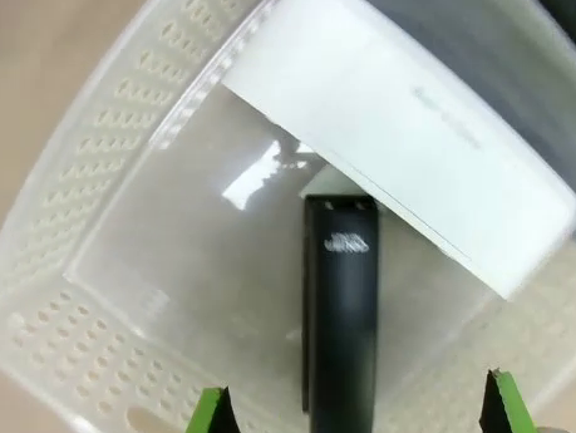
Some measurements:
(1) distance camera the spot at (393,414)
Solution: ~0.224 meters
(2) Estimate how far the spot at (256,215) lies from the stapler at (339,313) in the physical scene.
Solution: ~0.070 meters
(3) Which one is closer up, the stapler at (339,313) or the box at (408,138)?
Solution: the box
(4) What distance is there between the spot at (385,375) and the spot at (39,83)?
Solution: ~0.242 meters
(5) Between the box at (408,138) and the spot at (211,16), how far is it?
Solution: ~0.092 meters
